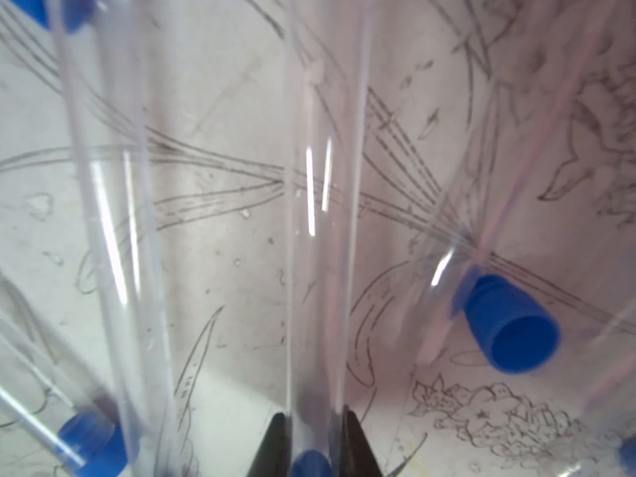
Query: I'd like the real length of the stubby blue stopper at column 89, row 431, please. (in inches) Roughly is fine. Just the number.
Result: 1
Query: Estimate how far from the lens the stubby blue stopper at column 89, row 431 is. (in inches) Roughly is fine. Just the number.
Result: 4
